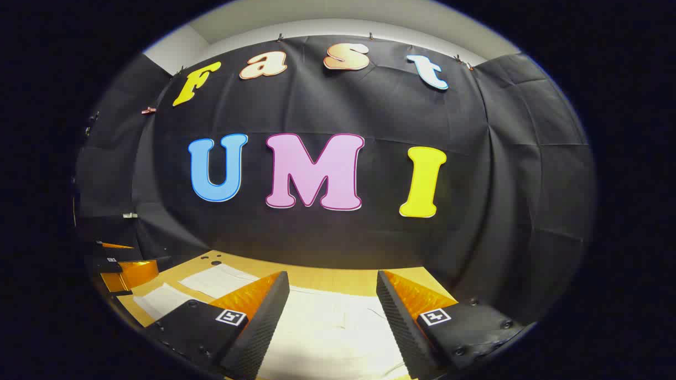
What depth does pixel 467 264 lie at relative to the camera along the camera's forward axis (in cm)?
60.1

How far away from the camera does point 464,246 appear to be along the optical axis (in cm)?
63.4

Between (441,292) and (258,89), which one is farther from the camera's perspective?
(258,89)

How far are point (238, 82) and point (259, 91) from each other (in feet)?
0.508

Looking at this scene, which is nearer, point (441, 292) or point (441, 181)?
point (441, 292)

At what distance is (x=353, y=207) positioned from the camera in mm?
625

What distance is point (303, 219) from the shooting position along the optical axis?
64.0 cm

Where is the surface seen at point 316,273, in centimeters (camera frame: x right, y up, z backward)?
(-8.7, -39.2, -65.6)

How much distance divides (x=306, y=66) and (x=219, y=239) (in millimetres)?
958

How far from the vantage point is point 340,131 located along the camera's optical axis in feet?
1.960

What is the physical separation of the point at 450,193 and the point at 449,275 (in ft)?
1.530

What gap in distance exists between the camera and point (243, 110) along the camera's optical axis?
0.578 metres

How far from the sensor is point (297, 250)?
66.6 centimetres

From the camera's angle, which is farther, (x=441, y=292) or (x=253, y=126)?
(x=253, y=126)

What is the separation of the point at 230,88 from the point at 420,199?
976mm

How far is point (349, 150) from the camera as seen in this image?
1.964 ft

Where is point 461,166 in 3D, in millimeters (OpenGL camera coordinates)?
(519, 117, -608)
